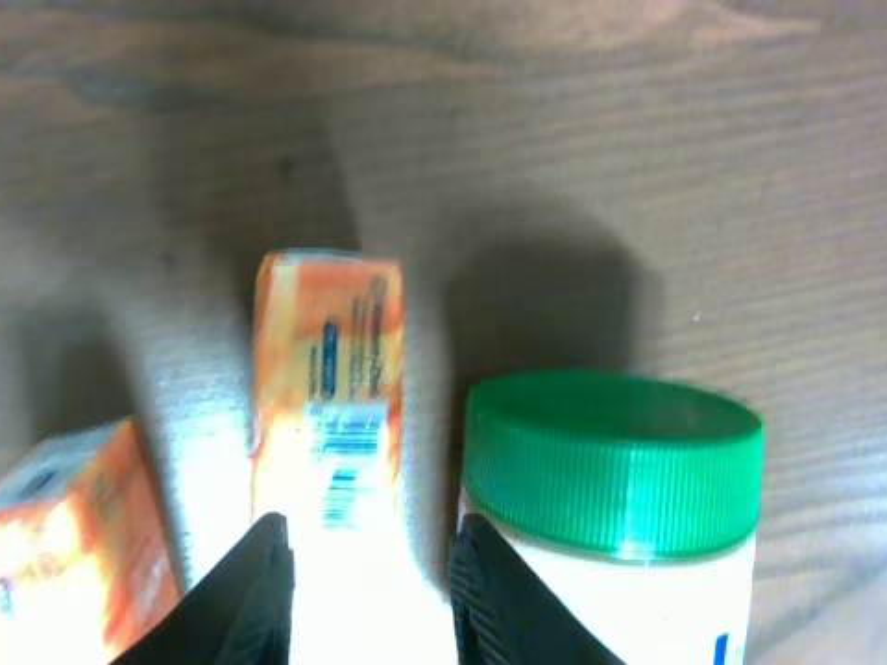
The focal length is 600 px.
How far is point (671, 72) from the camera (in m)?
0.168
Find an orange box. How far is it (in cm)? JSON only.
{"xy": [60, 579], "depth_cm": 10.8}
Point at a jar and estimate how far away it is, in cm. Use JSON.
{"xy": [614, 464], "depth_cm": 11.5}
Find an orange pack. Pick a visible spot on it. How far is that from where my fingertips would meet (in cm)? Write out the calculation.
Where the fingertips would meet: pixel (360, 545), depth: about 9.5 cm
Orange pack: pixel (328, 344), depth: about 11.1 cm
Ahead = object depth - fingertip depth = 11.1 - 9.5 = 1.6 cm
Right of the fingertips: about -0.6 cm
Down from the fingertips: about -3.2 cm
Straight-line distance = sqrt(ahead^2 + right^2 + down^2) = sqrt(1.6^2 + (-0.6)^2 + (-3.2)^2) = 3.6 cm
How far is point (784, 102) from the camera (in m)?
0.176
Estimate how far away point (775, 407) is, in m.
0.193
